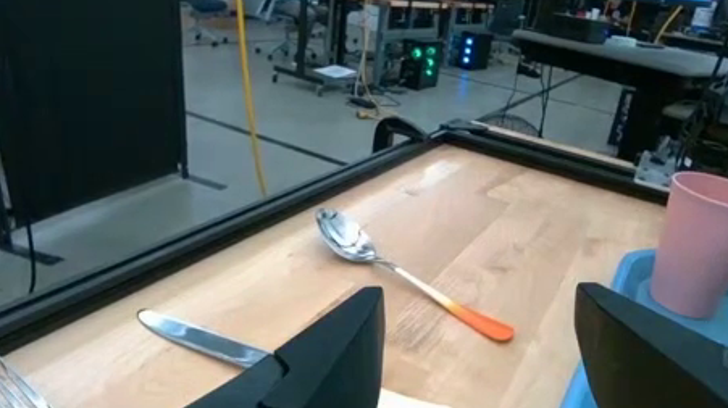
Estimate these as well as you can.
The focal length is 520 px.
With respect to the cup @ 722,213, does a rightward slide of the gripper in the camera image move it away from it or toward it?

Toward it.

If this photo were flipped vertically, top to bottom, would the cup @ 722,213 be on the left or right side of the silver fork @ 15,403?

Right.

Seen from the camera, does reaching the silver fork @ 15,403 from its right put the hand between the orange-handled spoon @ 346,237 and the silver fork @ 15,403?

Yes.

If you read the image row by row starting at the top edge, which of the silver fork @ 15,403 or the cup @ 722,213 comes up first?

The cup.

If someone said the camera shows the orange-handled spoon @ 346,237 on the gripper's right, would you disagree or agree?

Disagree.

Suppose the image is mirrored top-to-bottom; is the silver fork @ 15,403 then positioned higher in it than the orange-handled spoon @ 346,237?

Yes.

